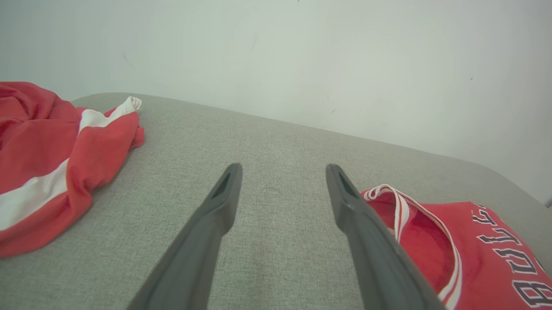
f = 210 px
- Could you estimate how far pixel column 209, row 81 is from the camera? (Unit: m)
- Approximately 0.579m.
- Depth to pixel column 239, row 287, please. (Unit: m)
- Approximately 0.164m.
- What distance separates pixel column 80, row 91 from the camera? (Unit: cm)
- Approximately 56.7cm.
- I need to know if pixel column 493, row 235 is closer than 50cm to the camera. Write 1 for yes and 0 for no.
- 1
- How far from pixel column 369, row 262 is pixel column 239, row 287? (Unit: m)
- Approximately 0.135m.
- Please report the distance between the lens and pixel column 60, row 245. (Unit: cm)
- Approximately 15.6cm.
